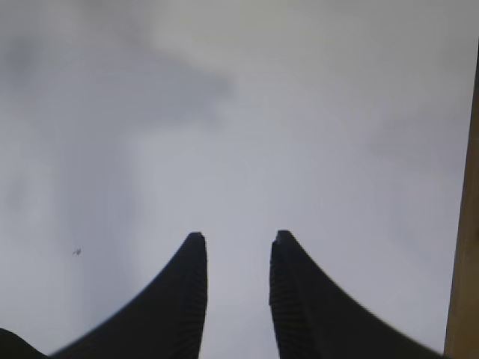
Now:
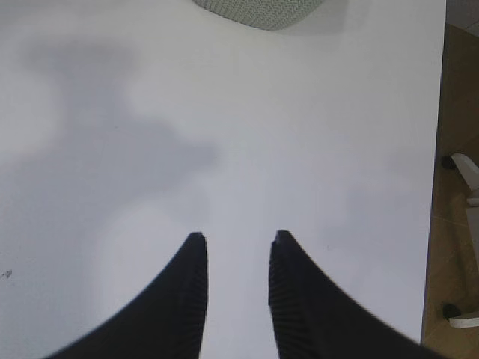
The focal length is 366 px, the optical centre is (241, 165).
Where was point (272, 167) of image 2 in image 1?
[302, 134]
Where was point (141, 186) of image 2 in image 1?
[180, 165]
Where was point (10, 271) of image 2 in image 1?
[79, 250]
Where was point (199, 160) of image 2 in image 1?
[230, 135]
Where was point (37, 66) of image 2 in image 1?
[69, 61]
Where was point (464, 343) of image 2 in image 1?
out of view
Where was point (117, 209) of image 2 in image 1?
[161, 189]
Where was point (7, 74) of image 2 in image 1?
[43, 73]
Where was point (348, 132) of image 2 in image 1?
[378, 87]
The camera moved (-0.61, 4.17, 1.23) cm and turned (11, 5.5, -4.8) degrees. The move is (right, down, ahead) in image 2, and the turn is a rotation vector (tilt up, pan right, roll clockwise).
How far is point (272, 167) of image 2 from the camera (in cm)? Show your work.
In image 1: (302, 134)
Lens distortion: small
With the camera's turn undone = (302, 134) rotated by (-11, -5.5, 4.8) degrees = (266, 208)
Parallax in y = 208 − 167 = 41 px
Pixels from centre = 208 − 165 = 43 px
Depth = (focal length × move down − pixels from centre × move ahead) / parallax = (366 × 4.17 − 43 × 1.23) / 41 = (1526.22 − 52.89) / 41 = 1473.33 / 41 = 35.9 cm
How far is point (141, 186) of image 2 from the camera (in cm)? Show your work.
In image 1: (180, 165)
Lens distortion: small
With the camera's turn undone = (180, 165) rotated by (-11, -5.5, 4.8) degrees = (139, 230)
Parallax in y = 230 − 186 = 44 px
Pixels from centre = 230 − 165 = 65 px
Depth = (focal length × move down − pixels from centre × move ahead) / parallax = (366 × 4.17 − 65 × 1.23) / 44 = (1526.22 − 79.95) / 44 = 1446.27 / 44 = 32.9 cm
